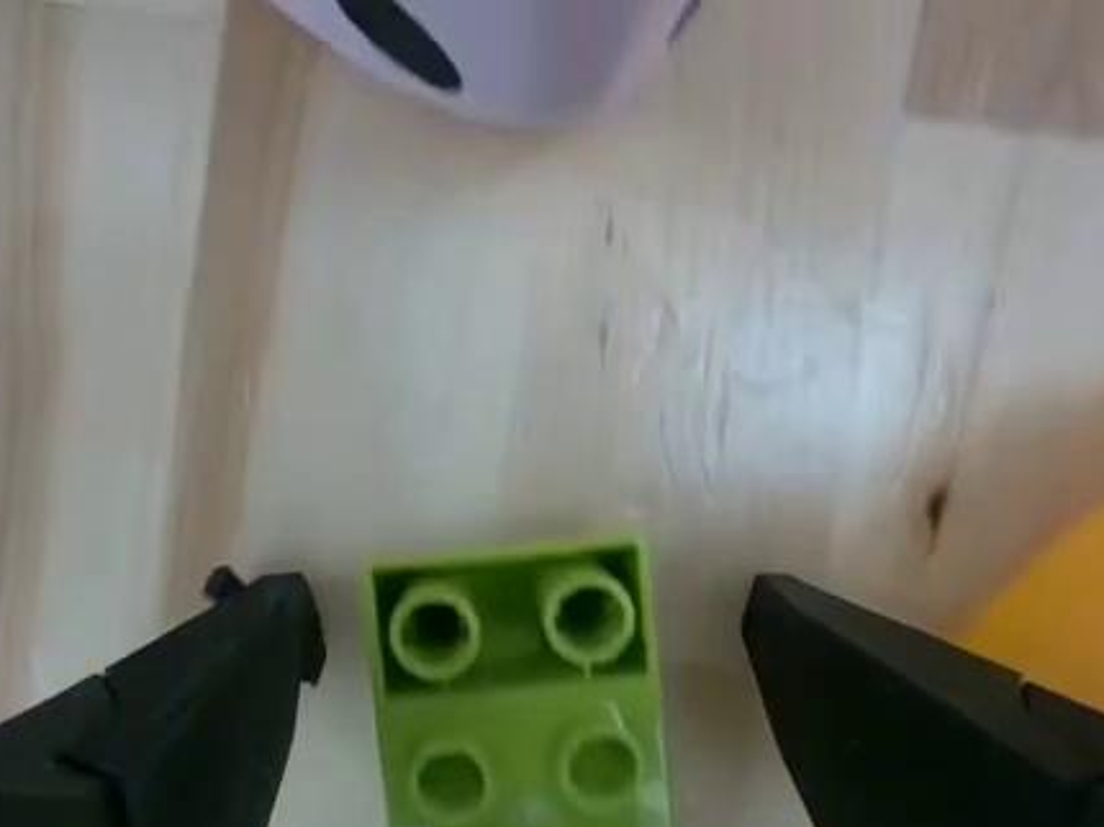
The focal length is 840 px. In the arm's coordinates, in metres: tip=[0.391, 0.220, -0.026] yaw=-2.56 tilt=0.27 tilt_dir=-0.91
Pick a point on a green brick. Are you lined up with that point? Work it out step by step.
Green brick: at (517, 733)
Spot straight below the gripper: (535, 606)
Error right in the picture ~ -0.004 m
Error up in the picture ~ -0.007 m
Picture right, in the arm's axes = (cos(yaw), sin(yaw)) = (cos(-2.56), sin(-2.56)) = (-0.836, -0.549)
Picture up, in the arm's axes = (-sin(yaw), cos(yaw)) = (0.549, -0.836)
Move = error right * picture right + error up * picture up = -0.004 * (-0.836, -0.549) + (-0.007) * (0.549, -0.836) = (0.000, 0.008) m
Target = tip + move = (0.391, 0.220) + (0.000, 0.008) = (0.391, 0.228) m
Distance to move = sqrt(0.000**2 + 0.008**2) = 0.008 m
Lined up (within 0.02 m)? 0.008 < 0.02, so yes
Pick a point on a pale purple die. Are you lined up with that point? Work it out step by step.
Pale purple die: at (494, 47)
Spot straight below the gripper: (535, 606)
Error right in the picture ~ -0.007 m
Error up in the picture ~ 0.063 m
Picture right, in the arm's axes = (cos(yaw), sin(yaw)) = (cos(-2.56), sin(-2.56)) = (-0.836, -0.549)
Picture up, in the arm's axes = (-sin(yaw), cos(yaw)) = (0.549, -0.836)
Move = error right * picture right + error up * picture up = -0.007 * (-0.836, -0.549) + 0.063 * (0.549, -0.836) = (0.040, -0.049) m
Target = tip + move = (0.391, 0.220) + (0.040, -0.049) = (0.431, 0.171) m
Distance to move = sqrt(0.040**2 + (-0.049)**2) = 0.063 m
Lined up (within 0.02 m)? 0.063 >= 0.02, so no
